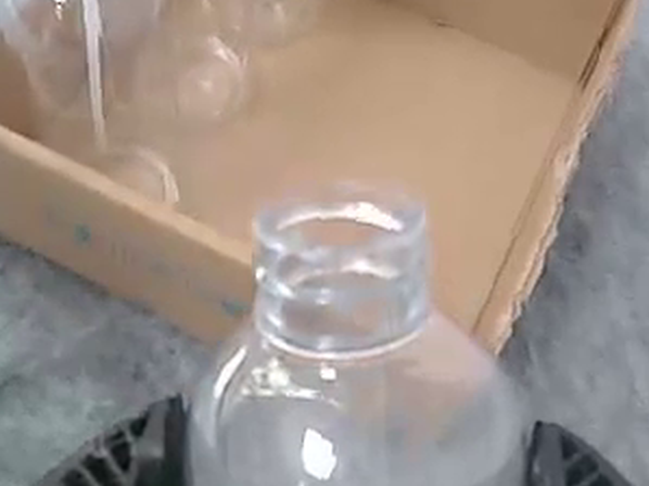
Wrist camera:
> What's the camera depth reading for point (161, 289) (inches)? No need to be exact. Reply in plain English.
The depth is 11 in.
> I'd like to know the distance between point (580, 296) and point (372, 476). (in inches) No need to be exact. Reply in plain English.
9 in
> Work out how far point (485, 50) is from the camera's viewpoint. (in inches) No need to be exact. Reply in plain English.
That's 16 in.
> Would you say point (372, 476) sits under 10 in away from the camera? Yes or no?
Yes.
